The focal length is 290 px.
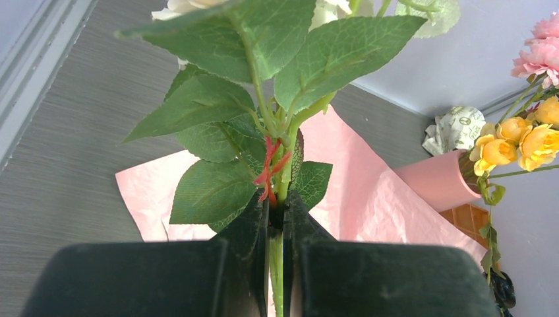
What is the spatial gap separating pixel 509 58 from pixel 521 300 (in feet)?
2.09

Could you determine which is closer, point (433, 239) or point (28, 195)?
point (28, 195)

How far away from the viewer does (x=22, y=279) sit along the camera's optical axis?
1.258ft

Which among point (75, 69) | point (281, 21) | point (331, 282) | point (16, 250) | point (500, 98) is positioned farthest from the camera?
point (500, 98)

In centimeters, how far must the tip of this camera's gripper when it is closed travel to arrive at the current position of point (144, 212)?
40.4

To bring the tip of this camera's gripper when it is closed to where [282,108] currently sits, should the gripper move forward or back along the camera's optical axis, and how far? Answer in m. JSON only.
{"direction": "back", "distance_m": 0.042}

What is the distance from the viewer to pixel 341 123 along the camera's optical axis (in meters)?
0.75

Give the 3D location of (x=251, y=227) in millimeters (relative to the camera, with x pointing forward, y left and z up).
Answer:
(90, 9, -21)

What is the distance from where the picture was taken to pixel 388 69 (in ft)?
2.67

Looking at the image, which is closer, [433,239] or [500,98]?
[433,239]

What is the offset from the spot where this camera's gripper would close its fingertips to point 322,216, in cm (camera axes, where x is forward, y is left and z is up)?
(48.4, -9.8, -10.8)

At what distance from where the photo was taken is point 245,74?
0.09 metres

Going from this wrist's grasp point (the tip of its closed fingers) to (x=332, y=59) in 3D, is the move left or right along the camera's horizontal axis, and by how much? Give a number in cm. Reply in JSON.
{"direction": "right", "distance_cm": 2.0}

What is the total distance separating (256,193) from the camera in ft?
0.44

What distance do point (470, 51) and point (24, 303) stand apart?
103.4 cm

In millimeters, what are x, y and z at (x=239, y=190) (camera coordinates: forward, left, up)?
(141, 20, -15)

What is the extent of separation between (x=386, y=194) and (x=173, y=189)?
0.40 m

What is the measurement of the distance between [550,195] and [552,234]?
98 millimetres

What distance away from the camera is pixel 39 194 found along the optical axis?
424 millimetres

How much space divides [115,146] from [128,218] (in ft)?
0.43

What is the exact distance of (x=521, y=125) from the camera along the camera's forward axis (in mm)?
401

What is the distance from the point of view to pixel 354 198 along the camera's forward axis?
24.78 inches

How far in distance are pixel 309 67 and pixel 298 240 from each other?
2.24 inches

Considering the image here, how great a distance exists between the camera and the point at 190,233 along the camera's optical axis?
495 mm

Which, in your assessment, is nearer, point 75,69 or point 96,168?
point 96,168

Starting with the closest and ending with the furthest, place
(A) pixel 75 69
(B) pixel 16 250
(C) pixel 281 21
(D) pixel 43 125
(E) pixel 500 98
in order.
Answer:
(C) pixel 281 21
(B) pixel 16 250
(D) pixel 43 125
(A) pixel 75 69
(E) pixel 500 98

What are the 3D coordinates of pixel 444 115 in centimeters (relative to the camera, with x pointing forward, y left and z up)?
(91.4, -53.5, 14.3)
